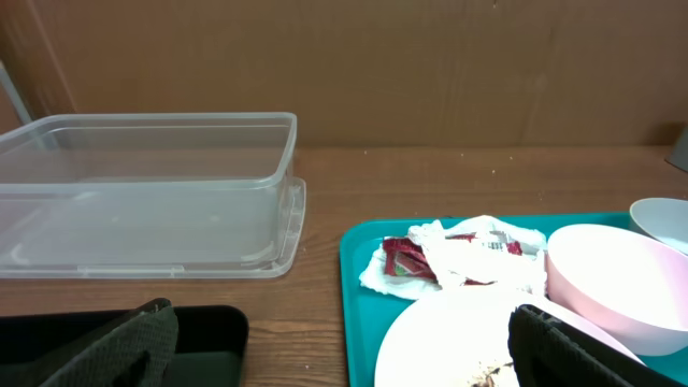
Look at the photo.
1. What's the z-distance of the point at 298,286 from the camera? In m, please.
0.330 meters
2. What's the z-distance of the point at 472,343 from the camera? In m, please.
0.257 meters
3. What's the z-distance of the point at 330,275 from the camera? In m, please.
0.343 meters
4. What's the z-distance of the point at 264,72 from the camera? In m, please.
0.553 meters
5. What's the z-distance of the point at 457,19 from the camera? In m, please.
0.514 meters
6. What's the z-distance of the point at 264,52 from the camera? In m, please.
0.536 meters
